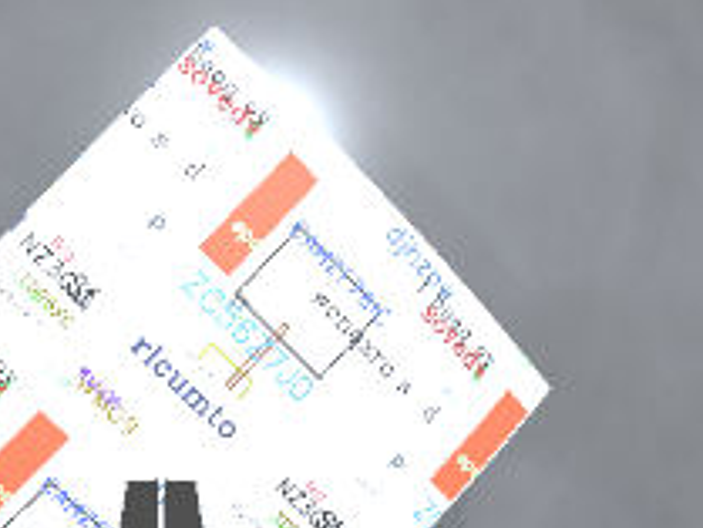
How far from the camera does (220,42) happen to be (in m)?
0.18

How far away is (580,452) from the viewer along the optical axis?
0.843 ft

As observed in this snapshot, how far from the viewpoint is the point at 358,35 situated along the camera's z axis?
0.23 metres

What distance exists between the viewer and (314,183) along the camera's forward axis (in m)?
0.19

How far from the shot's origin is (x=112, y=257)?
6.94 inches

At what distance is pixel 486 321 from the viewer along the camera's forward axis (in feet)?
0.69

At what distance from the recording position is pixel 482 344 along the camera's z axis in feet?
0.69

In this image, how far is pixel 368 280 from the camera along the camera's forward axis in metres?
0.20

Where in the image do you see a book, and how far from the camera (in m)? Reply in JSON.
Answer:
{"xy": [116, 368], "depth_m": 0.177}
